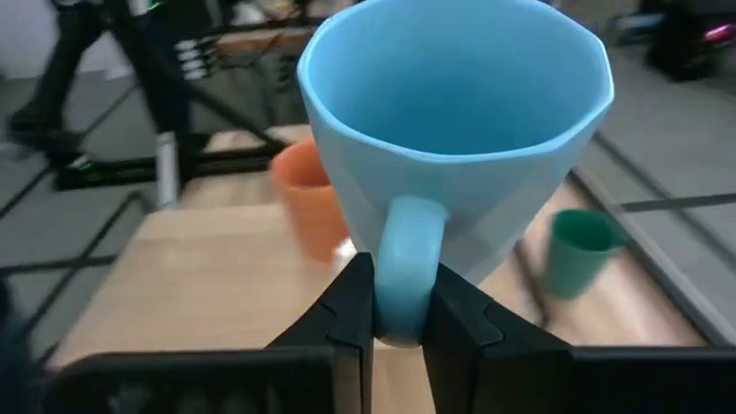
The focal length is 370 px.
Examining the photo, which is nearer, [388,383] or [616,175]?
[388,383]

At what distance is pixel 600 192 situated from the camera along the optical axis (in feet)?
2.067

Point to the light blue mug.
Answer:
(460, 151)

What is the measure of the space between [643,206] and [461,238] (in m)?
2.190

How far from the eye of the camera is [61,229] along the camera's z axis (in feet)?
6.305

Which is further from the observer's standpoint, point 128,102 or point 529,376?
point 128,102

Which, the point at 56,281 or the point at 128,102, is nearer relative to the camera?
the point at 56,281

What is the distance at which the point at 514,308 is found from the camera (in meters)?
0.482

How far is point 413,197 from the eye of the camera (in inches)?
3.63

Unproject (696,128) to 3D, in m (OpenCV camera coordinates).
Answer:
(2.100, -0.484, 2.365)

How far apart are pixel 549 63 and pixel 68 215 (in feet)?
8.256

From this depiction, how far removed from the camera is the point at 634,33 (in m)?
3.641

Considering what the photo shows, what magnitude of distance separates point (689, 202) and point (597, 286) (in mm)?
1857

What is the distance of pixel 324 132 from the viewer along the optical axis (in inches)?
3.76

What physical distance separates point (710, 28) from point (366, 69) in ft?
12.266

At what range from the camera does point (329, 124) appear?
9.1cm

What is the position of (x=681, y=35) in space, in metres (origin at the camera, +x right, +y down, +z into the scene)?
(2.406, -1.291, 2.840)

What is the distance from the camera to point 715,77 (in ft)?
9.503
